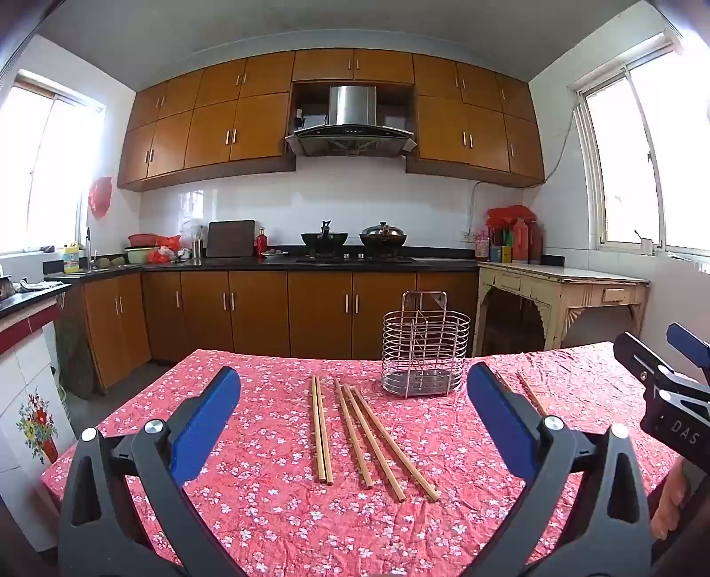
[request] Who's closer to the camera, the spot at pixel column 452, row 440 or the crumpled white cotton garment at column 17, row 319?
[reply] not in this picture
